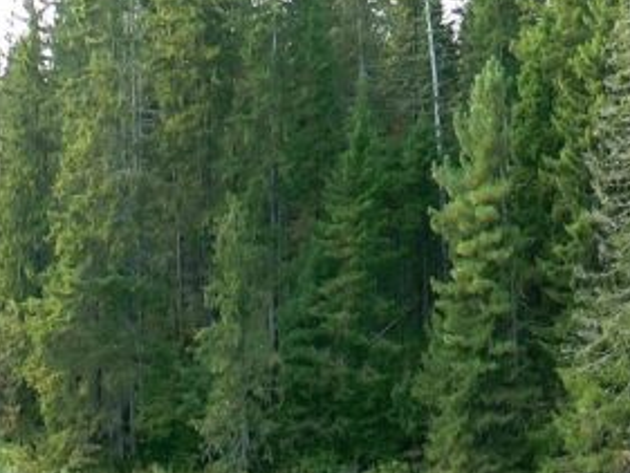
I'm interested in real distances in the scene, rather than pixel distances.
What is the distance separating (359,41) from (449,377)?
15508 millimetres

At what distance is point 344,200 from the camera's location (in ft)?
92.4

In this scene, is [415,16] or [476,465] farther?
[415,16]

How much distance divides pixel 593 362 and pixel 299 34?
13574 millimetres

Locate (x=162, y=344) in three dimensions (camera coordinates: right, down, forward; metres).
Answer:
(-4.11, 2.92, 29.14)

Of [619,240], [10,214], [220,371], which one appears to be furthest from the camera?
[10,214]

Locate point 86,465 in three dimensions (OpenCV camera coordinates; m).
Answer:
(-5.96, 5.96, 27.97)

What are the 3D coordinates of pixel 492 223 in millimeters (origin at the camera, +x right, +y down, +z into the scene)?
(4058, -301, 24666)

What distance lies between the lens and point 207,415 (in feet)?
88.5

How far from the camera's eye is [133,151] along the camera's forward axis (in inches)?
1179

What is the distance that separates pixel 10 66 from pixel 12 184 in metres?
4.45

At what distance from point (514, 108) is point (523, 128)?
70cm

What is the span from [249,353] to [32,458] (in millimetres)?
7083

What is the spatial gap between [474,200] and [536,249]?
9.14 feet

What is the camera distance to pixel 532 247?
2586 cm

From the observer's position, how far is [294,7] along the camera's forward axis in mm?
32349

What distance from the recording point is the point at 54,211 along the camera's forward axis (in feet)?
99.3

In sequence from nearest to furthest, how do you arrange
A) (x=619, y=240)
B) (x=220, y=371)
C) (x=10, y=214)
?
1. (x=619, y=240)
2. (x=220, y=371)
3. (x=10, y=214)

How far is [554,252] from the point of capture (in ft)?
81.6

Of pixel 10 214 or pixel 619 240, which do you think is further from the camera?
pixel 10 214

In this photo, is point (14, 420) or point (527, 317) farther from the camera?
point (14, 420)

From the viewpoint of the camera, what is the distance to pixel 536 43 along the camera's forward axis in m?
26.5

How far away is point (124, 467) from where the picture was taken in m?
28.5
